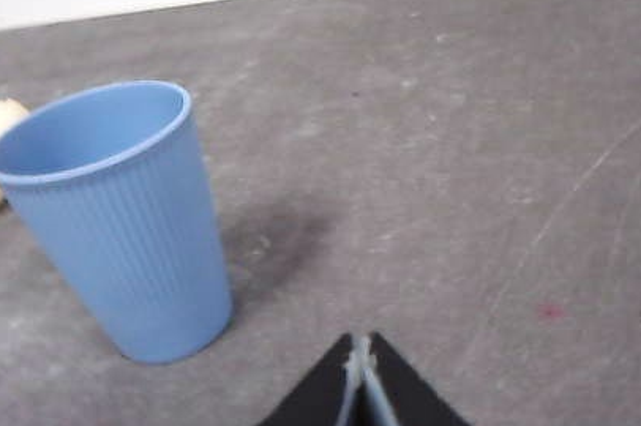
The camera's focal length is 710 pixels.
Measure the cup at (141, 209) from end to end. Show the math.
True size ≈ 12.3 cm
Endpoints: (63, 99), (225, 325)
Apparent size = √((225 - 63)² + (325 - 99)²) = 278 px
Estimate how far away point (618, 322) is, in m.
0.288
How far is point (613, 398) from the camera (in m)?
0.258
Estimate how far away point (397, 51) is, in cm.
56.8
